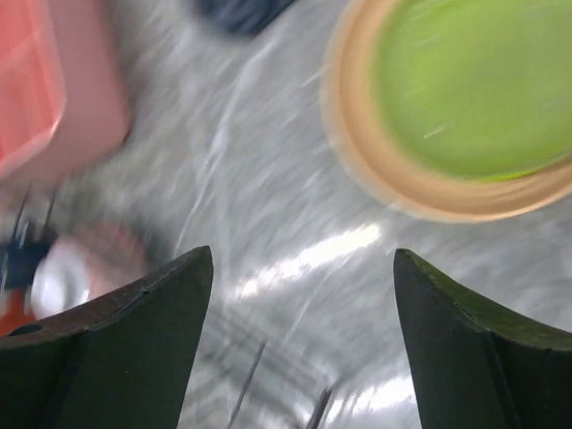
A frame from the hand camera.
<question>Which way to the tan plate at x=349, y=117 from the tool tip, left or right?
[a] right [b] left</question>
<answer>a</answer>
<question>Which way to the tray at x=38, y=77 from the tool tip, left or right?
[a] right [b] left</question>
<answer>b</answer>
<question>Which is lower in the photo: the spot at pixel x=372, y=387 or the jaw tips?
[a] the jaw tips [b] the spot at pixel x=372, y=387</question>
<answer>b</answer>
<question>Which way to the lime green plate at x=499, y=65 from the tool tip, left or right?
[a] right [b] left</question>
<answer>a</answer>
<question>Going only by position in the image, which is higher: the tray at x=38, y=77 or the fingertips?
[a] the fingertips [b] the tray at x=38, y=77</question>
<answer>b</answer>
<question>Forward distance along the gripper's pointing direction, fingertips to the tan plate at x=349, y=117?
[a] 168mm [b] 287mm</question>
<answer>a</answer>
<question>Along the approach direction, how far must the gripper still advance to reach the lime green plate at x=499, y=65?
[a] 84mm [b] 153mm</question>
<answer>b</answer>
